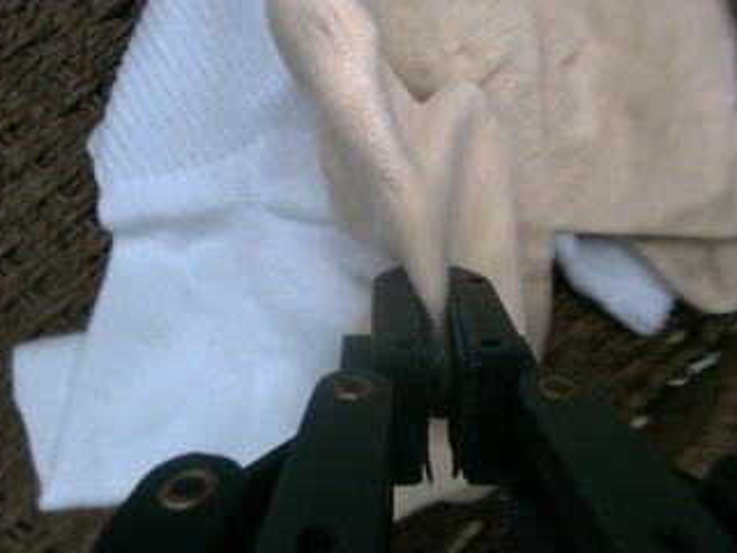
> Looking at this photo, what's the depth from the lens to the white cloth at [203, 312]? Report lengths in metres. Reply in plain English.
I'd estimate 0.15 m.
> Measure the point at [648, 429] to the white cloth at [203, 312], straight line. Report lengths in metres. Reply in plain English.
~0.15 m
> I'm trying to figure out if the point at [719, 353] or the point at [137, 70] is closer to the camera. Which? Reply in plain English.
That would be the point at [137, 70].
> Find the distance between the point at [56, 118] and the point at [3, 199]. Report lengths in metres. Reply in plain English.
Somewhere around 0.03 m.
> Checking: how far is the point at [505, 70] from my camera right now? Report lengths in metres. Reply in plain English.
Roughly 0.14 m from the viewpoint.
